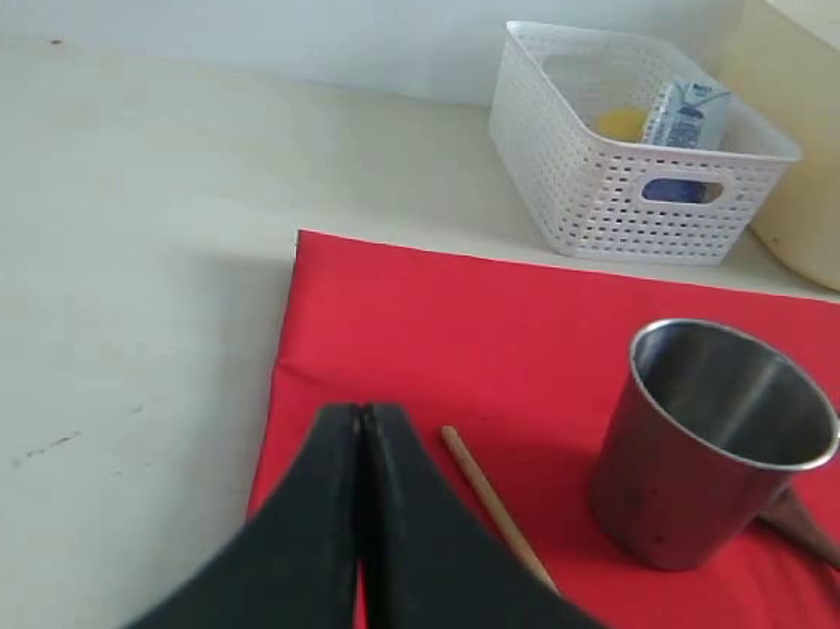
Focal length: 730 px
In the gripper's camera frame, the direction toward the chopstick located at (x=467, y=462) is down.
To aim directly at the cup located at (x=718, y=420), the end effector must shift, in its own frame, down.
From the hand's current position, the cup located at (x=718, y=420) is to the right.
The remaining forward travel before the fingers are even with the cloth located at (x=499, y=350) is 247 millimetres.
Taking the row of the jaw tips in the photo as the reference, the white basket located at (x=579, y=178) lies above it.
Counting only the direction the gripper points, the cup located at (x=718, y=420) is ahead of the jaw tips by 176 millimetres.
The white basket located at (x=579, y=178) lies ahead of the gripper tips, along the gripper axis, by 348 millimetres.
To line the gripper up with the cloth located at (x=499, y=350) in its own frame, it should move 73 millimetres to the right and 109 millimetres down.
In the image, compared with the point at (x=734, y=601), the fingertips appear higher.
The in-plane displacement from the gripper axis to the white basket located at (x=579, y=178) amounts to 135 millimetres to the right and 41 millimetres down.
